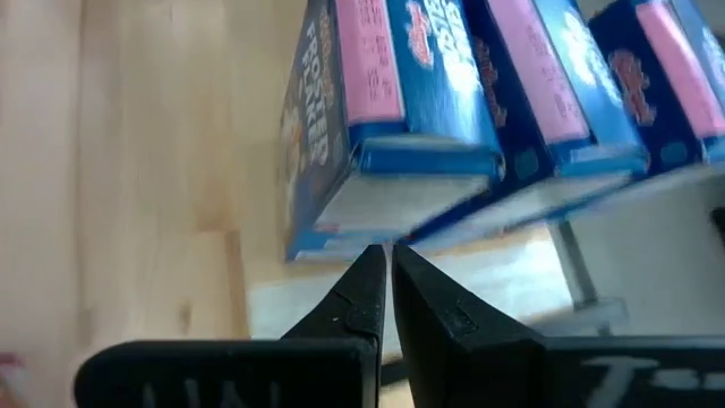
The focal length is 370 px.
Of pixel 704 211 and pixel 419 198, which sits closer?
pixel 419 198

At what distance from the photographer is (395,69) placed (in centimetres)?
8.6

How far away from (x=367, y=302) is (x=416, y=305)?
12mm

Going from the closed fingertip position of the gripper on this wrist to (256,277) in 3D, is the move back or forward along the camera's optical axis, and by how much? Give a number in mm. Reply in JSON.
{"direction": "forward", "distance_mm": 69}

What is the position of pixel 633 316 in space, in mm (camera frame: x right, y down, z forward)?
(1163, 498, 1540)

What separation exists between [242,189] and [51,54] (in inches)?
11.22

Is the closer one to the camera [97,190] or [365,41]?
[365,41]

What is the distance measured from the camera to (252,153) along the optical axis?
0.200m

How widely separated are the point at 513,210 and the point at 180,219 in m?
0.280

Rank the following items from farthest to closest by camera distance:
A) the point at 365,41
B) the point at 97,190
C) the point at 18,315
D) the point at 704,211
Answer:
the point at 704,211 > the point at 97,190 > the point at 18,315 > the point at 365,41

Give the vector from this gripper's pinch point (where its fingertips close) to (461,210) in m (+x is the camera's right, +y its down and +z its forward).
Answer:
(0.025, -0.015, 0.020)

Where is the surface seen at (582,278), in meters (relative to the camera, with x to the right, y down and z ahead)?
(0.934, 0.330, 1.525)

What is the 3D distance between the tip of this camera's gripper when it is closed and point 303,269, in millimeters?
88

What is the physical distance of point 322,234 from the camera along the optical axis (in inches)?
5.26

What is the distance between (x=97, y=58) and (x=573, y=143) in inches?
15.95

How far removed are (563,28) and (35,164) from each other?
374 mm

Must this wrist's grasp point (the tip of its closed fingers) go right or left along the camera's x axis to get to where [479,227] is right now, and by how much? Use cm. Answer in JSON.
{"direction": "right", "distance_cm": 4.1}

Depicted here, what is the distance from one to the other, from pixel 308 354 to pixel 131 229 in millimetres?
324

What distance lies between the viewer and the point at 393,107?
82 millimetres

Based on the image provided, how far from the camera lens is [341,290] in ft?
0.245

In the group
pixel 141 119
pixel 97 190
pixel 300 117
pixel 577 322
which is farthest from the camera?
pixel 141 119

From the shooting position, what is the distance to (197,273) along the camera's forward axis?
0.306 meters

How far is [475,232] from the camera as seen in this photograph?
0.561 ft

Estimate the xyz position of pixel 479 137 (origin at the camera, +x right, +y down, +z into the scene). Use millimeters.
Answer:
(29, -15, 90)

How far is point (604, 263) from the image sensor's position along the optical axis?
62.57 inches

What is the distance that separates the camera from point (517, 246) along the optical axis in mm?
234

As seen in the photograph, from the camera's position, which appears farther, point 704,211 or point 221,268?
point 704,211
